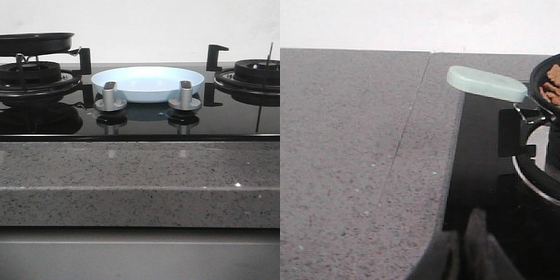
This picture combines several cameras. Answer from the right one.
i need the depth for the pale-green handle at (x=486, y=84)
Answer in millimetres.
336
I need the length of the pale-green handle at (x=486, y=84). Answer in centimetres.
6.3
